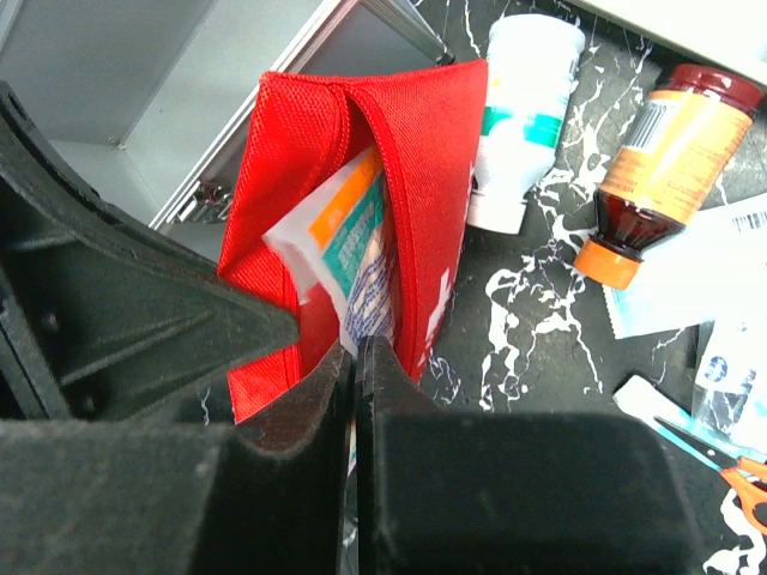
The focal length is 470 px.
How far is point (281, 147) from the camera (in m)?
0.133
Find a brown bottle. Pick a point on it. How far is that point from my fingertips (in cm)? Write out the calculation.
Where the fingertips would meet: at (358, 345), depth ~ 14.9 cm
Brown bottle: at (665, 145), depth ~ 19.9 cm
Ahead = object depth - fingertip depth = 19.9 - 14.9 = 5.0 cm
Right of the fingertips ~ 12.8 cm
Down from the fingertips ~ -7.9 cm
Straight-line distance = sqrt(ahead**2 + right**2 + down**2) = sqrt(5.0**2 + 12.8**2 + (-7.9)**2) = 15.9 cm
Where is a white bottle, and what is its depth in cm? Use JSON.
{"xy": [524, 114], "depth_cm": 22.2}
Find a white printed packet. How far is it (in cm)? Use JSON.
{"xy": [356, 232], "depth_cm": 14.3}
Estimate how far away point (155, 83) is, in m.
0.351
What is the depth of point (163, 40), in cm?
32.2
